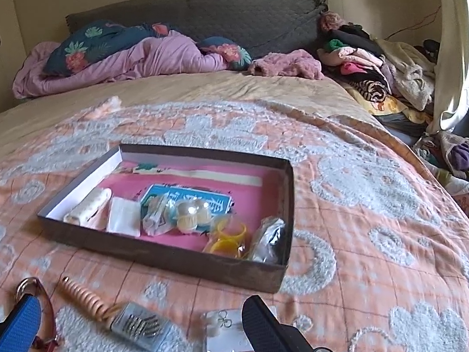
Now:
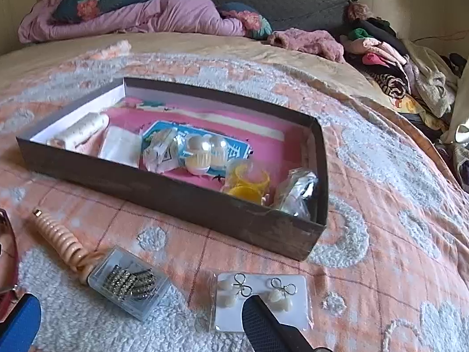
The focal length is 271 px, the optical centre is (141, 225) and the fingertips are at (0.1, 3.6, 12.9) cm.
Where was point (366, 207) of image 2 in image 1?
[335, 235]
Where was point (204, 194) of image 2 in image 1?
[192, 254]
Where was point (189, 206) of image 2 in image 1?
[182, 263]
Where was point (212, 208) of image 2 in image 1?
[199, 263]
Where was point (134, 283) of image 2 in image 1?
[145, 326]
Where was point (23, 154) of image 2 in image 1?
[43, 226]
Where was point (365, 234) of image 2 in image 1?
[332, 261]
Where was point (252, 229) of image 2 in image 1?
[231, 275]
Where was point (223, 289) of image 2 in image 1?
[211, 323]
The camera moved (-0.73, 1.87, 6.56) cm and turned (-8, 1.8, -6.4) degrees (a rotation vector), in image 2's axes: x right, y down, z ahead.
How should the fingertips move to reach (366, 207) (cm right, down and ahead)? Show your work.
Same point in image 1: (335, 235)
Lens distortion: too large to triangulate
Estimated depth ≈ 20.9 cm
Right of the camera ≈ 23.4 cm
Down from the camera ≈ -1.9 cm
Offset = (right, down, depth) − fingertips = (23.4, -1.9, 20.9) − (0.1, 3.6, 12.9) = (23.3, -5.5, 8.0) cm
Is that point where the fingertips would close? no
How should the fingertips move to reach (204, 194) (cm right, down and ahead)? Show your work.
Same point in image 1: (192, 254)
Lens distortion: small
Without the rotation = (192, 254) rotated by (8, -1.8, 6.4) degrees = (182, 221)
Disparity in y = 221 − 194 = 27 px
Pixels from centre = 221 − 225 = -4 px
Depth = (focal length × move down − pixels from centre × move ahead) ÷ disparity = (271 × 1.87 − (-4) × 6.56) ÷ 27 = (506.77 − (-26.24)) ÷ 27 = 533.01 ÷ 27 = 19.7 cm
Right of the camera = (x − centre x) × depth ÷ focal length = (204 − 141) × 19.7 ÷ 271 = 4.6 cm
Down from the camera = (y − centre y) × depth ÷ focal length = (194 − 225) × 19.7 ÷ 271 = -2.3 cm
Offset = (right, down, depth) − fingertips = (4.6, -2.3, 19.7) − (0.1, 3.6, 12.9) = (4.5, -5.9, 6.8) cm
Is that point where the fingertips would close? no
